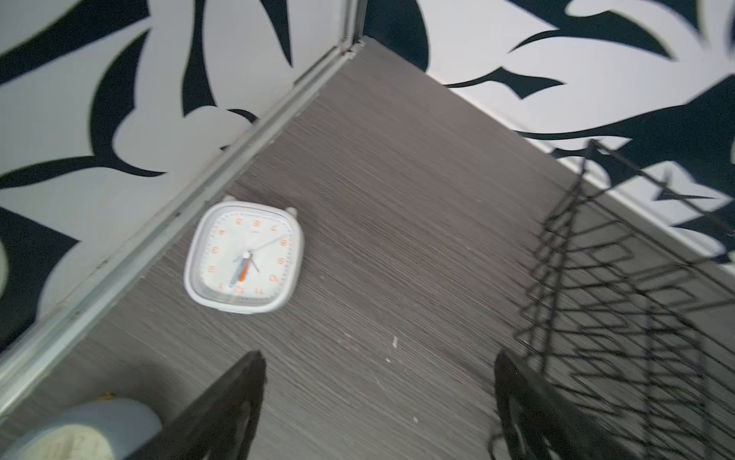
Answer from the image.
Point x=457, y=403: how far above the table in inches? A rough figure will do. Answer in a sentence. Its height is 0 in.
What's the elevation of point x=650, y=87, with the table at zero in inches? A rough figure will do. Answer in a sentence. It's 5 in up.
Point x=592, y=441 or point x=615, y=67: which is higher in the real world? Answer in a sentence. Point x=592, y=441 is higher.
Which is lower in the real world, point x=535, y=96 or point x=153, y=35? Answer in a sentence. Point x=535, y=96 is lower.
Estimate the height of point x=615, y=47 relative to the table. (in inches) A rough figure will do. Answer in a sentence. Its height is 5 in.
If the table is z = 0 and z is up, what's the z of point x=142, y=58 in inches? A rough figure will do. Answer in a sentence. It's 4 in up.
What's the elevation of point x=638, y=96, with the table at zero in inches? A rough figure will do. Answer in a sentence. It's 4 in up.
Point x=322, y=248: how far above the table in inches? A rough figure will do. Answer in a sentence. Its height is 0 in.
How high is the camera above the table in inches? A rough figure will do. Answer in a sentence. It's 11 in up.
